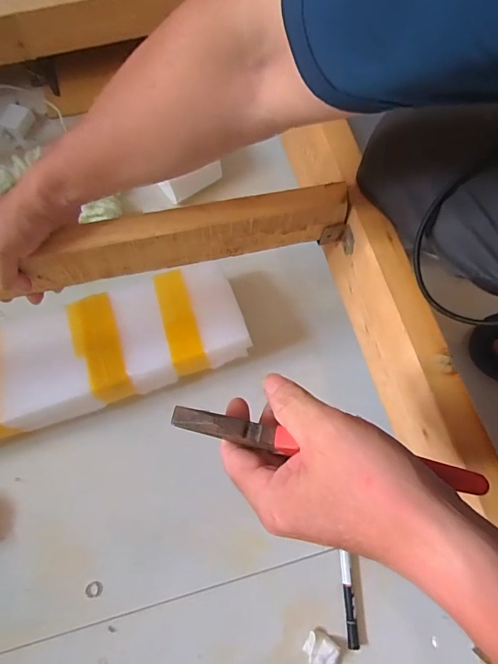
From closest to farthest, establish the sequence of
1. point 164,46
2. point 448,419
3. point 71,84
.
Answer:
1. point 164,46
2. point 448,419
3. point 71,84

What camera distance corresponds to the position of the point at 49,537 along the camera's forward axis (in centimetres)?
58.5

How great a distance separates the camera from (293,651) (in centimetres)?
54.1

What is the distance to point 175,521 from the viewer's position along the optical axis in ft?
2.005

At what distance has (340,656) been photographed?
534 millimetres

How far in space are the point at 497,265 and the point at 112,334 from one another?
1.670ft

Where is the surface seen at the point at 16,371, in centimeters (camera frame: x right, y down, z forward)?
(-33.9, 5.8, 58.0)

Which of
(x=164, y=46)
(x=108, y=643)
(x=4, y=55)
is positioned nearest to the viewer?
(x=164, y=46)

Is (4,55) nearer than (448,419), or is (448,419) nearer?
(448,419)

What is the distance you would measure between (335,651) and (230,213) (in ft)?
1.907

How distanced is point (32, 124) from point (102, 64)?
18.7 centimetres

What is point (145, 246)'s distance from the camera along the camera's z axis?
0.435 m

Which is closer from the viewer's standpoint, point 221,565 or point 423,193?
point 423,193

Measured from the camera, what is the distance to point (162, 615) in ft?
1.804

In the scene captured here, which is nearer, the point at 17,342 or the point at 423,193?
the point at 423,193

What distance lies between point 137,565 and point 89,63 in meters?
0.935

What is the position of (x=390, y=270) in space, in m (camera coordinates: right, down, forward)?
(0.155, -0.067, 0.448)

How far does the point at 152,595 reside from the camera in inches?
22.06

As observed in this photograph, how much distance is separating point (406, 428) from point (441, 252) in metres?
0.202

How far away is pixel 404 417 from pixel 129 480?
0.427 m

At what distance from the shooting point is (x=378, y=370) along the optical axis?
0.515 meters

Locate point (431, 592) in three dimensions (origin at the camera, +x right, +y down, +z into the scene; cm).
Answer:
(8.5, 12.1, 18.6)

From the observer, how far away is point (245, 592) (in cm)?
56.9
